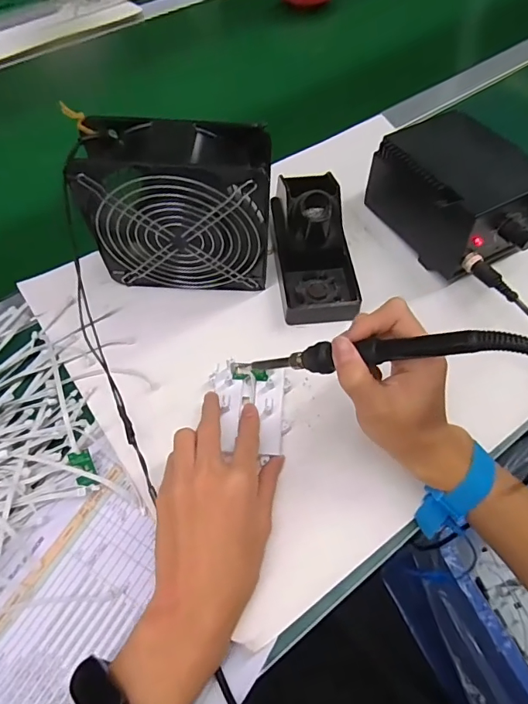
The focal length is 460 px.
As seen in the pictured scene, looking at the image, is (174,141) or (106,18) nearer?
(174,141)

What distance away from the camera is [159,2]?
2.448ft

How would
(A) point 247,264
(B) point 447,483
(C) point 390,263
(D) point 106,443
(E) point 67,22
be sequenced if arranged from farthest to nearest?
1. (E) point 67,22
2. (C) point 390,263
3. (A) point 247,264
4. (D) point 106,443
5. (B) point 447,483

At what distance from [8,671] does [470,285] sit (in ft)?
1.577

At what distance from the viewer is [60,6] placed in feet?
2.345

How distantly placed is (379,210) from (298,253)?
0.392ft

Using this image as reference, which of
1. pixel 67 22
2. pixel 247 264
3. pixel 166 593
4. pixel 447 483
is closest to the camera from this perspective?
pixel 166 593

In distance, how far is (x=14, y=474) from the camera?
0.341 meters

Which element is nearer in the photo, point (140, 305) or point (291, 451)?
point (291, 451)

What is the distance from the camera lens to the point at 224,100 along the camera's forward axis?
1041 millimetres

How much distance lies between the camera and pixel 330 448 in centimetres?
38.6

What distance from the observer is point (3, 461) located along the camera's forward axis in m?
0.344

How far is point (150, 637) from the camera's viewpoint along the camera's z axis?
26.7 centimetres

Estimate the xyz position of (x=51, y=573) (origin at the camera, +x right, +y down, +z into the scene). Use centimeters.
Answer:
(-15.2, 15.9, 33.0)

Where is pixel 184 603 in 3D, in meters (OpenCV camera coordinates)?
(-0.047, 0.150, 0.275)

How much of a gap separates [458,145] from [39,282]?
42.5cm

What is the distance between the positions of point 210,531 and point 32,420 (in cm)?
18.2

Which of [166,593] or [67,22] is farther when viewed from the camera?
[67,22]

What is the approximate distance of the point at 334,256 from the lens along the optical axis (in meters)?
0.452

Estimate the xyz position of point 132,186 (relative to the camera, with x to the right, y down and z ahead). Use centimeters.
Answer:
(-9.8, -12.4, 34.6)

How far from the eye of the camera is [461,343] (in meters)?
0.256

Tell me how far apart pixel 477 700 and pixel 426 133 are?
60.0 cm

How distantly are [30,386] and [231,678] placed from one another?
0.898ft
